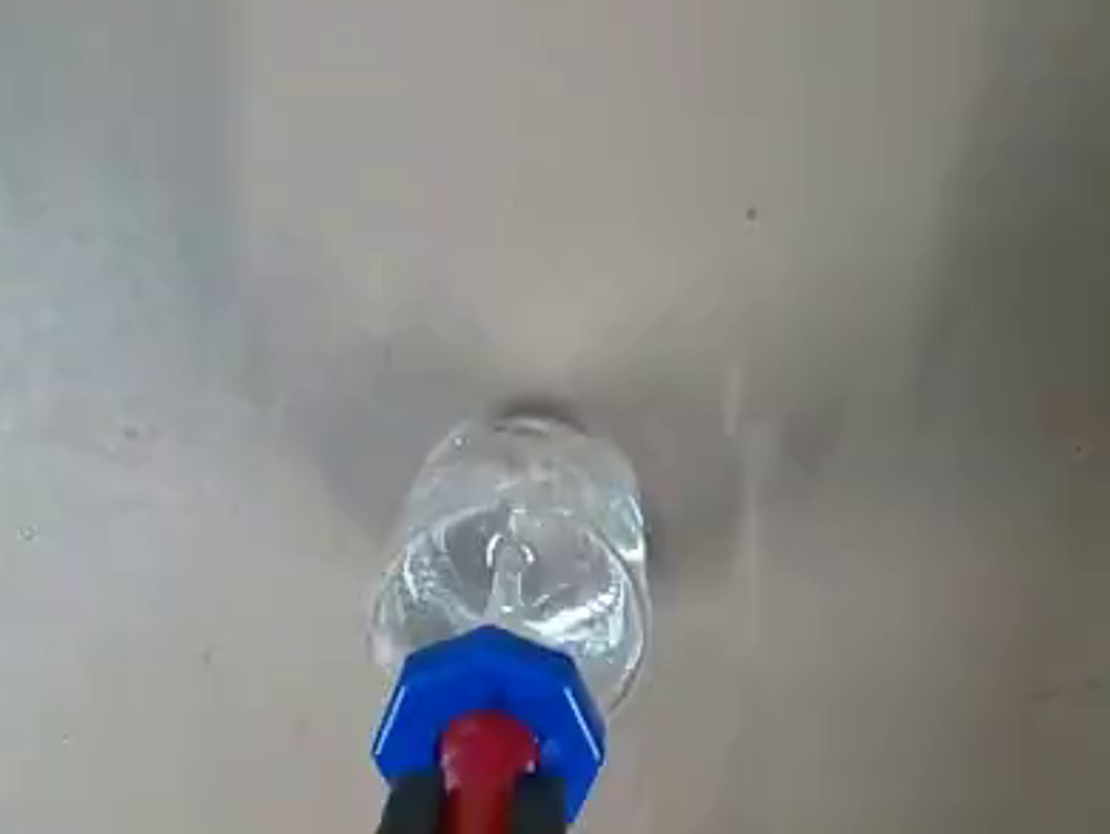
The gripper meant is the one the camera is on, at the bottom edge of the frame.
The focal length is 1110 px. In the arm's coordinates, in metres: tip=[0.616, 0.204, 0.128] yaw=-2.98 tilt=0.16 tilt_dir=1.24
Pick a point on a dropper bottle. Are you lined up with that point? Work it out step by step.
Dropper bottle: at (505, 582)
Spot straight below the gripper: (547, 537)
Error right in the image ≈ -0.002 m
Error up in the image ≈ 0.018 m (as if seen from straight overhead; perspective puts the point's pixel below the landing spot)
Image right, in the arm's axes = (cos(yaw), sin(yaw)) = (cos(-2.98), sin(-2.98)) = (-0.987, -0.161)
Image up, in the arm's axes = (-sin(yaw), cos(yaw)) = (0.161, -0.987)
Move = error right × image right + error up × image up = -0.002 × (-0.987, -0.161) + 0.018 × (0.161, -0.987) = (0.005, -0.017) m
New position = tip + move = (0.616, 0.204) + (0.005, -0.017) = (0.621, 0.187) m
Length of the move = √(0.005² + (-0.017)²) = 0.018 m
Lined up (within 0.02 m)? 0.018 < 0.02, so yes
